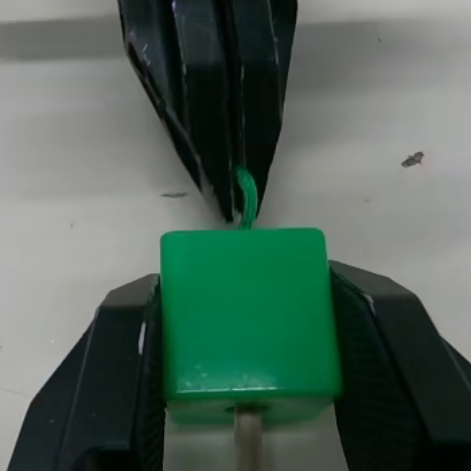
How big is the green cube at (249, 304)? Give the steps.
True span ≈ 2.8 cm
Edge pixels: (247, 229), (253, 402)
Span in the image = √((253 − 247)² + (402 − 229)²) = 173 px
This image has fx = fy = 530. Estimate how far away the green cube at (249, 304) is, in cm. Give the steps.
Depth = focal length × true span / span in the image = 530 × 2.8 / 173 = 8.6 cm
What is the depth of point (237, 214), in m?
0.108
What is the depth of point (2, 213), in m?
0.117
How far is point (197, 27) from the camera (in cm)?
9.5
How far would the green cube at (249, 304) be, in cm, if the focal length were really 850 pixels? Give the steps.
Depth = focal length × true span / span in the image = 850 × 2.8 / 173 = 13.8 cm
